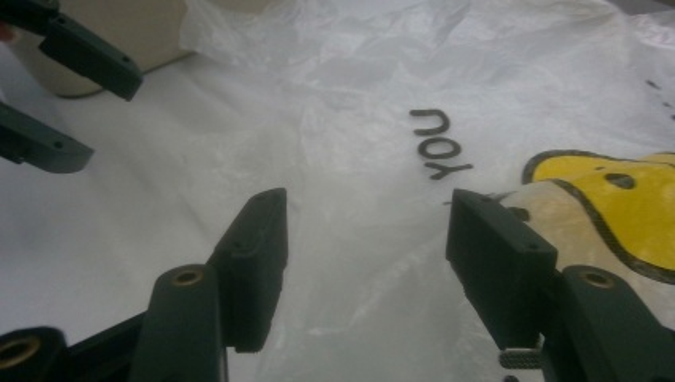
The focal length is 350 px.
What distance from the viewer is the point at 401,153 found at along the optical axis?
22.9 cm

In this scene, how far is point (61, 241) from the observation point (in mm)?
191

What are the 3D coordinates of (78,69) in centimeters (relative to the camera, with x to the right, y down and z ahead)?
(-12.9, -6.1, 17.1)

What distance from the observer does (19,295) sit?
0.173 m

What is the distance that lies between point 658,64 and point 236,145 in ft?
0.925

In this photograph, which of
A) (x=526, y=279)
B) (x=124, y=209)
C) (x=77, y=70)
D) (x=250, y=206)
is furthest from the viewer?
(x=124, y=209)

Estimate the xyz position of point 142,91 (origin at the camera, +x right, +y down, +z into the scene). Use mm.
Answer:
(-152, -78, 269)

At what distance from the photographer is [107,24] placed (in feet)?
0.774

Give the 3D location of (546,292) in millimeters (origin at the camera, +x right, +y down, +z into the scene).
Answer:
(42, 20, 68)

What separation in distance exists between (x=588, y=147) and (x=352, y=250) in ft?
0.526

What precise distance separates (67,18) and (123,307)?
140 millimetres

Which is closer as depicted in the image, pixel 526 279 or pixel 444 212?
pixel 526 279

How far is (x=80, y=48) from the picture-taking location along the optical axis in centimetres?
16.3

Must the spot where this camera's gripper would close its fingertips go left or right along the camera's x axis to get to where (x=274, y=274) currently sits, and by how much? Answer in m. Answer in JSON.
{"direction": "left", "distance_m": 0.024}

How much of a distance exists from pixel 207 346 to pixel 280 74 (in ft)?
0.867

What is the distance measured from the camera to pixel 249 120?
25.3cm

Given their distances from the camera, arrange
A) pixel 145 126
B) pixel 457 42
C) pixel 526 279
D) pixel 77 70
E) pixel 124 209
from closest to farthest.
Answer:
pixel 526 279 < pixel 77 70 < pixel 124 209 < pixel 145 126 < pixel 457 42

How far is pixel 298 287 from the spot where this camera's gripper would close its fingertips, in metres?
0.084

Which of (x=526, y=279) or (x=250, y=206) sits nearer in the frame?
(x=526, y=279)

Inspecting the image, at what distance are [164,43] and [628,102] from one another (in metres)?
0.334

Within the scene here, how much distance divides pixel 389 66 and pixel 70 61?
216 mm

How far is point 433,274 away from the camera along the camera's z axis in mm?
175

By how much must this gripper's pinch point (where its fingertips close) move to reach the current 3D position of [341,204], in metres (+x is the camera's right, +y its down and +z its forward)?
(-0.006, 0.002, 0.096)

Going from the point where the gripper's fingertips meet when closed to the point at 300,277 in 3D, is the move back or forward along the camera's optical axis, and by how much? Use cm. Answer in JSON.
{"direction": "forward", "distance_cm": 6.9}

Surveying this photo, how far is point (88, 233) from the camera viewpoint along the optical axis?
0.636ft

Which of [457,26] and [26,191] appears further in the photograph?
[457,26]

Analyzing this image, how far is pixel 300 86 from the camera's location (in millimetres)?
276
